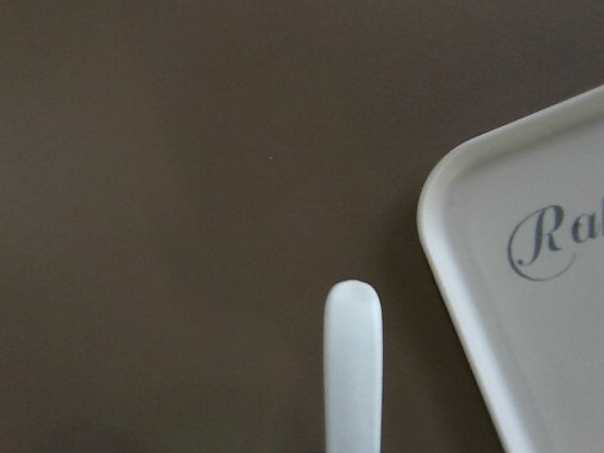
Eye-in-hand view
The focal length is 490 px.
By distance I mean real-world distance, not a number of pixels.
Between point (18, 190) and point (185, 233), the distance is 12.6 cm.
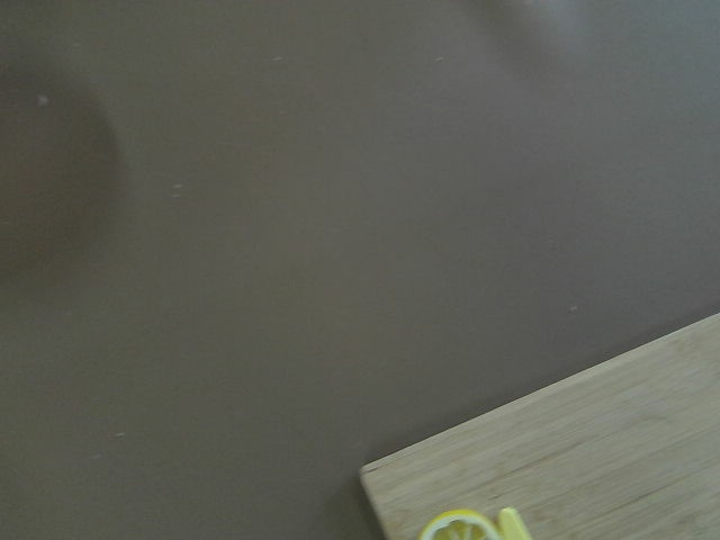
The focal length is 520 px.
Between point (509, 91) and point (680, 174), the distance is 14.4 cm.
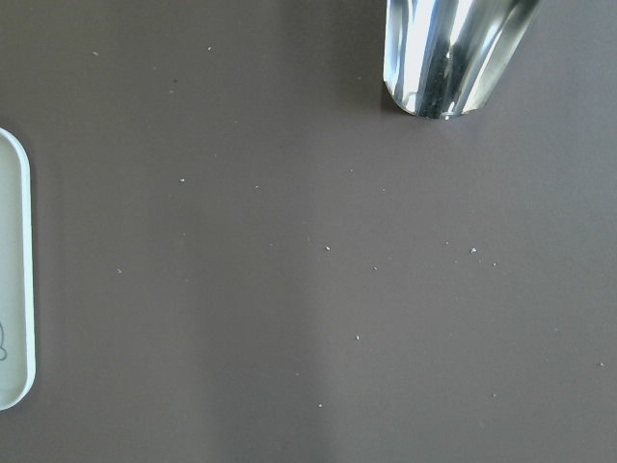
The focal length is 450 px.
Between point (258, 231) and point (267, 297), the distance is 5.0 cm.
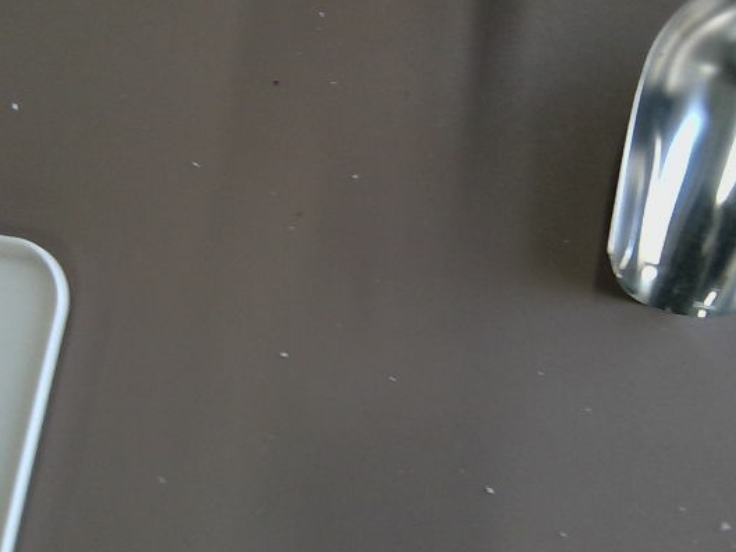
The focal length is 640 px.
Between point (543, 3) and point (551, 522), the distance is 25.1 cm.
